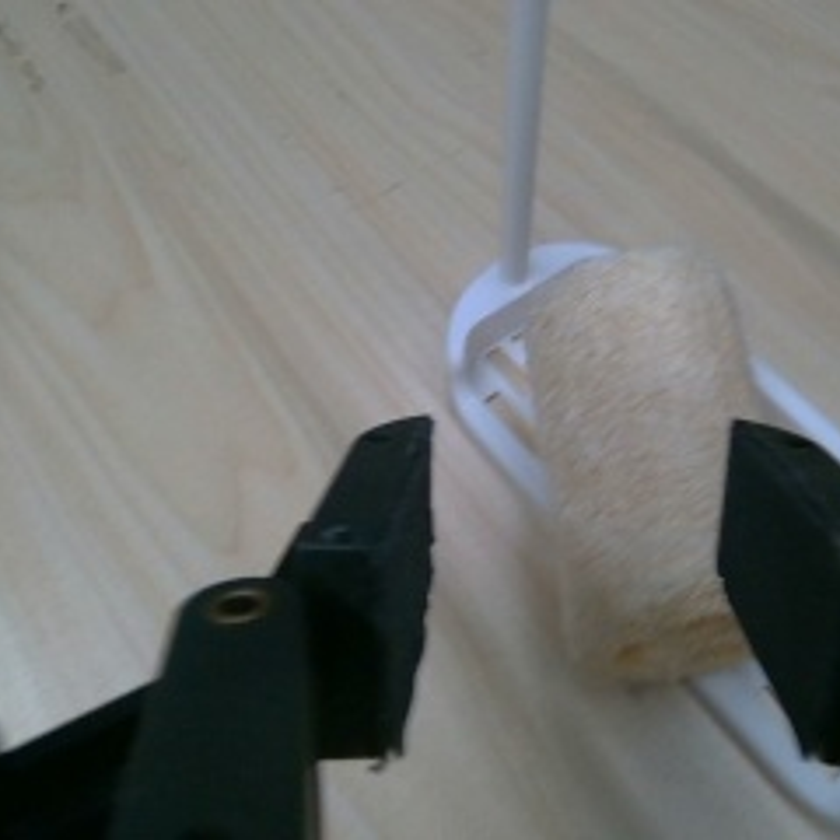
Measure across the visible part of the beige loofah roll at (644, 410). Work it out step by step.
Real span ≈ 8.8 cm
Endpoints: (626, 253), (675, 678)
Span in the image = √((675 - 626)² + (678 - 253)²) = 428 px
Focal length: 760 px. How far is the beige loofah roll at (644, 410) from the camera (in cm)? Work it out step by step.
Distance from the camera = focal length × real span / span in the image = 760 × 8.8 / 428 = 15.6 cm
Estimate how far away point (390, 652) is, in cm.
7.3
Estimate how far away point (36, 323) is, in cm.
21.3
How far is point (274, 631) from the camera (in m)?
0.064
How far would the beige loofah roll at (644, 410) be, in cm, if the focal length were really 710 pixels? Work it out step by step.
Distance from the camera = focal length × real span / span in the image = 710 × 8.8 / 428 = 14.6 cm
